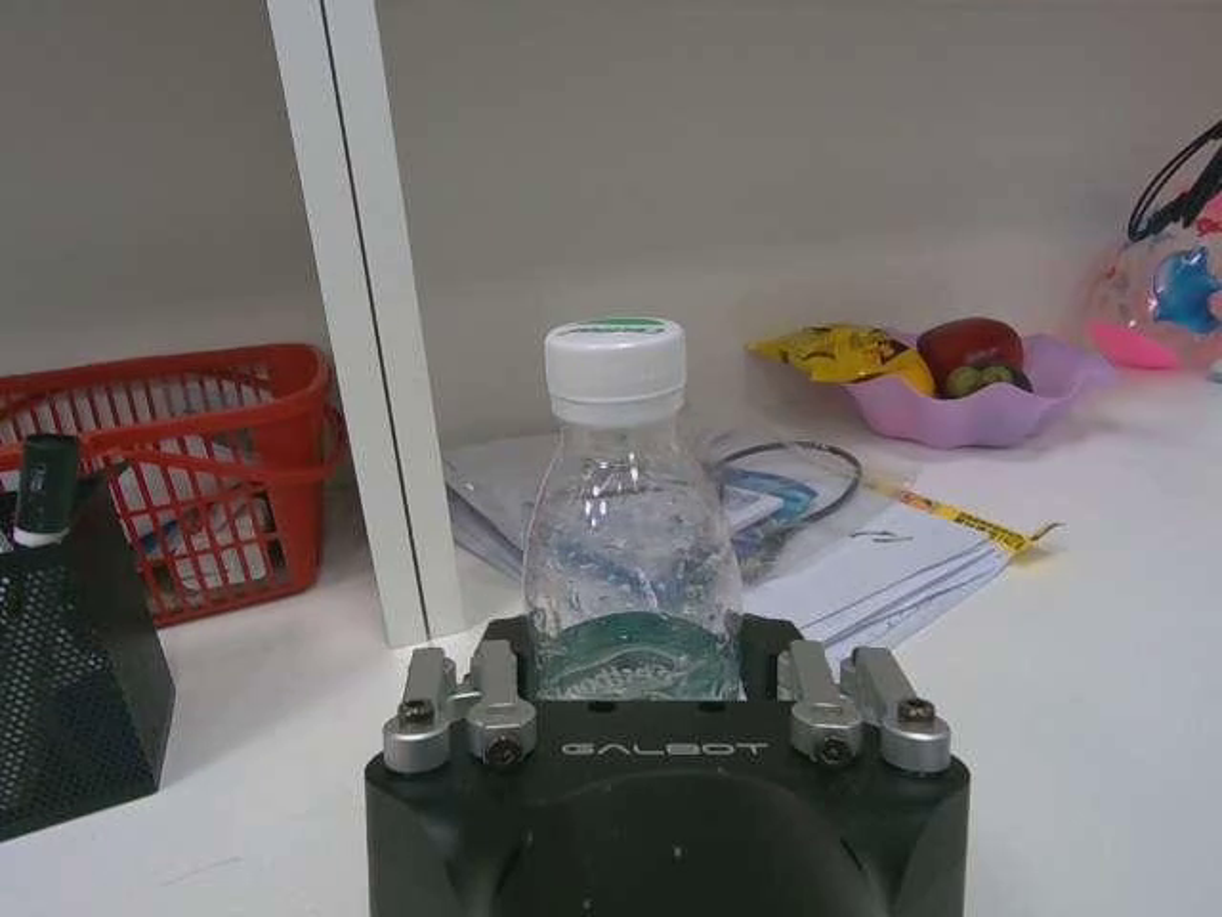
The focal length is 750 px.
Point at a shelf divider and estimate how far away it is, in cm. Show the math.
Position in the image: (373, 323)
Edges: (327, 325), (419, 308)
Size in pixels = sqrt((419 - 327)**2 + (325 - 308)**2) = 94 px
Real size ~ 3.7 cm
Distance from the camera = focal length * real size / size in pixels = 750 * 3.7 / 94 = 29.5 cm
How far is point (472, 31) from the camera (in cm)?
48.6
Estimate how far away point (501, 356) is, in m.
0.565
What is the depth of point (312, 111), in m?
0.272
